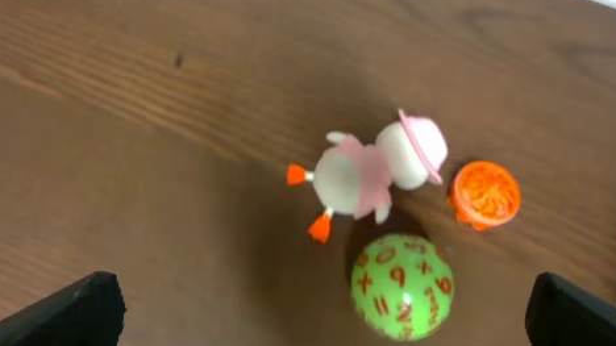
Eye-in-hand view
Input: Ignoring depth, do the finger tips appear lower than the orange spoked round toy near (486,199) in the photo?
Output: yes
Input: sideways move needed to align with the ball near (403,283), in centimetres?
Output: 5.1 to the right
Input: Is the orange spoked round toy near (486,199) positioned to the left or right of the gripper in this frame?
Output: right
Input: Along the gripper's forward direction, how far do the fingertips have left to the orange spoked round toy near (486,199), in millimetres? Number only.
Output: 207
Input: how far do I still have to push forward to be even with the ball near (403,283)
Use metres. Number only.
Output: 0.120
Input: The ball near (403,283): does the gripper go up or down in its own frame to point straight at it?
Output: down
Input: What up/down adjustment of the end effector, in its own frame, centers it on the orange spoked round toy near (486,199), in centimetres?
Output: 11.0 down
